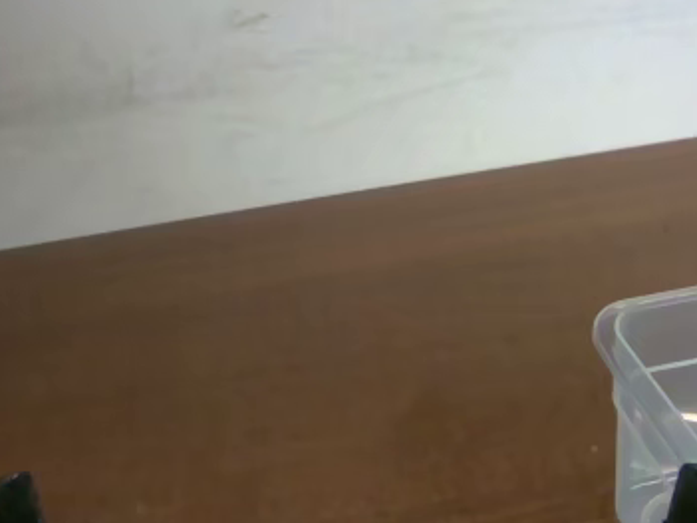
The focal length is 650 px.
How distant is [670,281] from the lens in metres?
0.425

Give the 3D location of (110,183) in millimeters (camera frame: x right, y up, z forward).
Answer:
(-225, 73, 616)

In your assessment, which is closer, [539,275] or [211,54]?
[539,275]

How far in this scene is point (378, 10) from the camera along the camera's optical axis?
1.832 ft

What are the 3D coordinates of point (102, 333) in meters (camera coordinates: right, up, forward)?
(-0.181, -0.053, 0.477)

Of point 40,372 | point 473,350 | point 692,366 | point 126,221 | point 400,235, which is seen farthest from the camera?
point 126,221

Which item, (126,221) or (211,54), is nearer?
(211,54)

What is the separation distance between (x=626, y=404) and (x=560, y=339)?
17.3 cm

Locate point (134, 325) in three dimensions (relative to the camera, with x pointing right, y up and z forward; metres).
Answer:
(-0.159, -0.047, 0.482)

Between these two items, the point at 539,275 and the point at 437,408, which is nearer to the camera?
the point at 437,408

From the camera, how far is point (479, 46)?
577mm

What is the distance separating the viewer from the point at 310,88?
1.922 feet

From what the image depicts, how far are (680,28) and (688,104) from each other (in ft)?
0.241

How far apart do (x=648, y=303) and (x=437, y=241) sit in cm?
28.9

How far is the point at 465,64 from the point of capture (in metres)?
0.584

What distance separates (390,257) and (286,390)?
0.163 metres

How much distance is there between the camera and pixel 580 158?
2.045 ft

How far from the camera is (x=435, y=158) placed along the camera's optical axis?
624 millimetres

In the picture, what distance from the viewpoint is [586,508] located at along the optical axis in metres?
0.284

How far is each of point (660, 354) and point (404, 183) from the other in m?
0.409

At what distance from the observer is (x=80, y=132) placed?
591 millimetres

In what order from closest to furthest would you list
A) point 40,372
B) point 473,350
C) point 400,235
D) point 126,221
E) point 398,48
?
point 473,350 → point 40,372 → point 400,235 → point 398,48 → point 126,221

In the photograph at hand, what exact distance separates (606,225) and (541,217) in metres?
0.052
